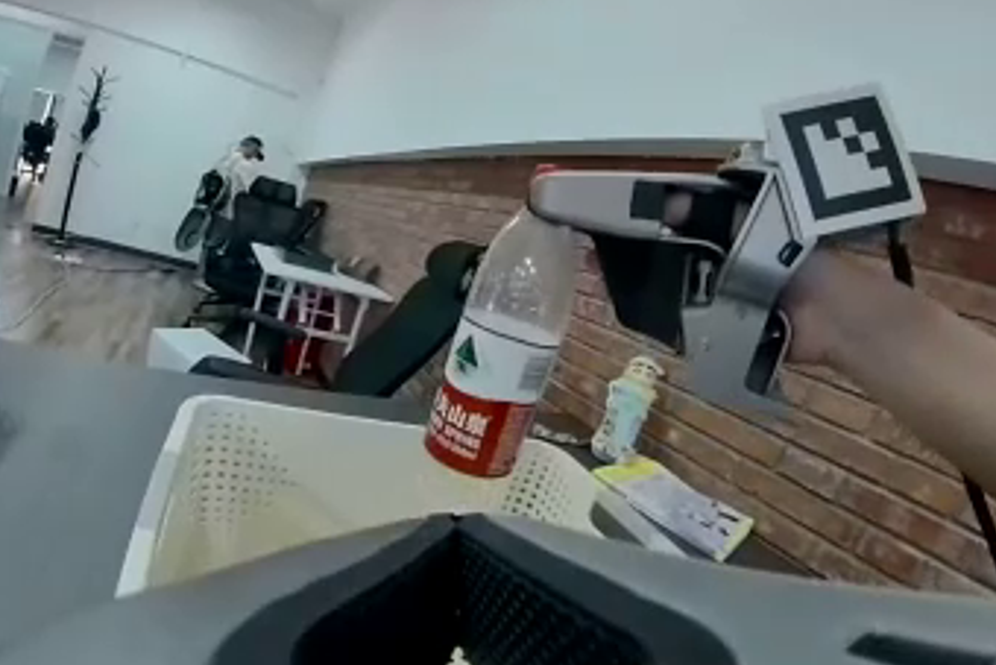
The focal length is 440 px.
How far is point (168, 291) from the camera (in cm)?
333.5
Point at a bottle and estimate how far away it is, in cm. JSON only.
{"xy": [502, 338], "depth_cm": 24.8}
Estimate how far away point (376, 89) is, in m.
2.639
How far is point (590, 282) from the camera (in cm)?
113.4
